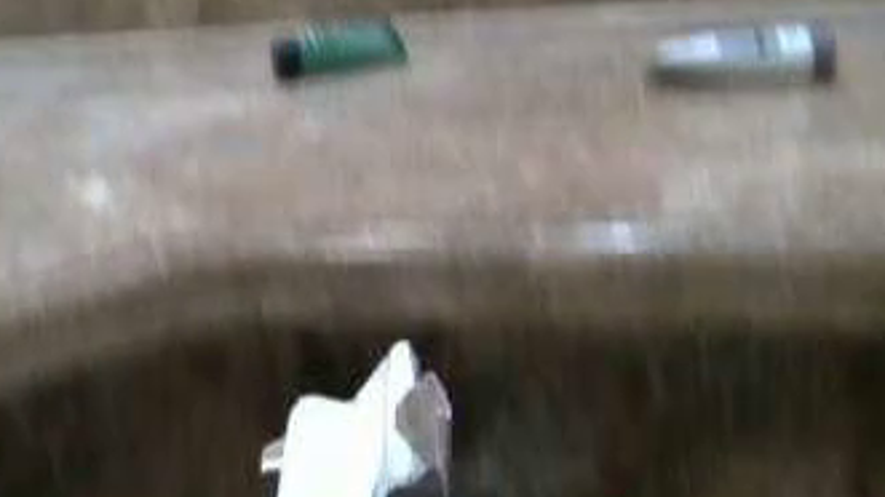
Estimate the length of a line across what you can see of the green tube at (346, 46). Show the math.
Real span ≈ 9.7 cm
Endpoints: (274, 58), (401, 37)
Apparent span = √((401 − 274)² + (58 − 37)²) = 129 px
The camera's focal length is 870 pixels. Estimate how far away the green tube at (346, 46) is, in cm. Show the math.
Depth = focal length × real span ÷ apparent span = 870 × 9.7 ÷ 129 = 65.4 cm
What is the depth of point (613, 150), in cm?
47.2
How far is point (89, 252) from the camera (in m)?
0.420
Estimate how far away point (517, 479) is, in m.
0.462
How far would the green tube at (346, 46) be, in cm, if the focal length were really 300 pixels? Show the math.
Depth = focal length × real span ÷ apparent span = 300 × 9.7 ÷ 129 = 22.6 cm
